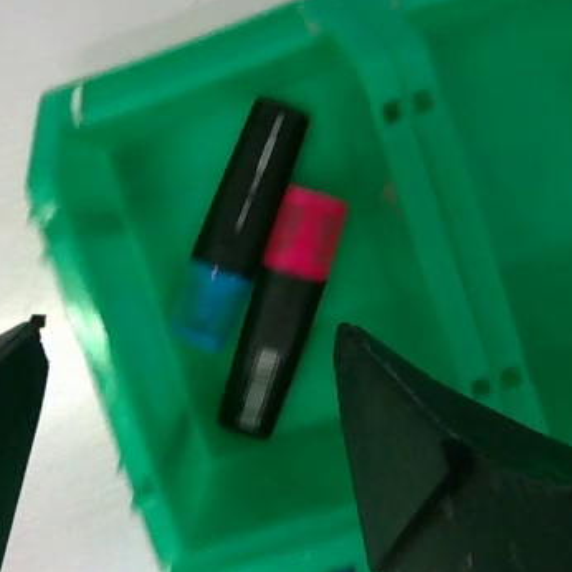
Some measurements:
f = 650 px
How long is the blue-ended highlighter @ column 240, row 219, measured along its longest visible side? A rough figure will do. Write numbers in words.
Ten centimetres
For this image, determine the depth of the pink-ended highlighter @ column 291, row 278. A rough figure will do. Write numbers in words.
Twenty-six centimetres
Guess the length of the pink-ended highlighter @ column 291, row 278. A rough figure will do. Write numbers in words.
Ten centimetres
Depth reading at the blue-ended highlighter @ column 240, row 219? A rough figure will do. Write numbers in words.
Twenty-six centimetres
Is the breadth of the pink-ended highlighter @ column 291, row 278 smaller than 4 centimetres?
Yep
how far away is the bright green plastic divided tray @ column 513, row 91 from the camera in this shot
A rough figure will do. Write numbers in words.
Twenty-six centimetres
